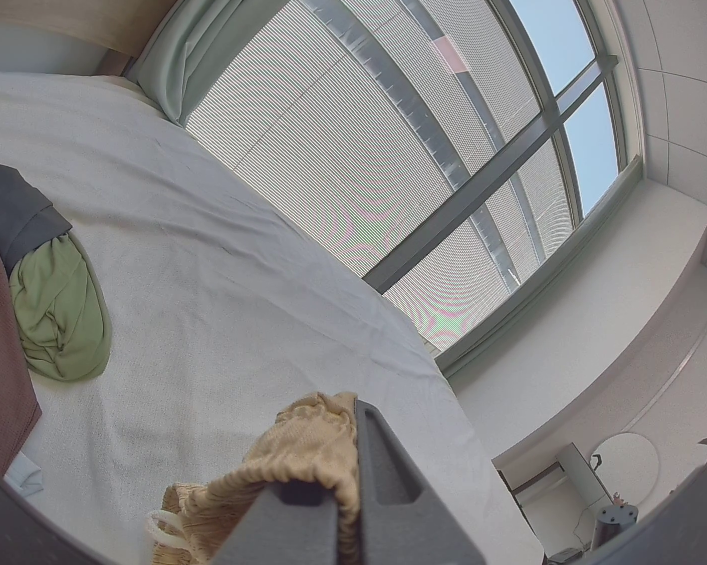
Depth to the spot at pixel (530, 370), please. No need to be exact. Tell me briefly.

Approximately 1.7 m.

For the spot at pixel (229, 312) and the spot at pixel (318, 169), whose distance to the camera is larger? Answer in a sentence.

My answer is the spot at pixel (318, 169).

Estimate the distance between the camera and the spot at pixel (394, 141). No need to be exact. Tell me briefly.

Estimated at 1.2 m.

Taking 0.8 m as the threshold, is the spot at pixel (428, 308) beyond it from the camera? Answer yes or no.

Yes.

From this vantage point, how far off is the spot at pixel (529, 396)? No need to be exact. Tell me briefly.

Maybe 1.6 m.

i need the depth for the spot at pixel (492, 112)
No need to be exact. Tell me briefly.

Depth: 1.2 m.

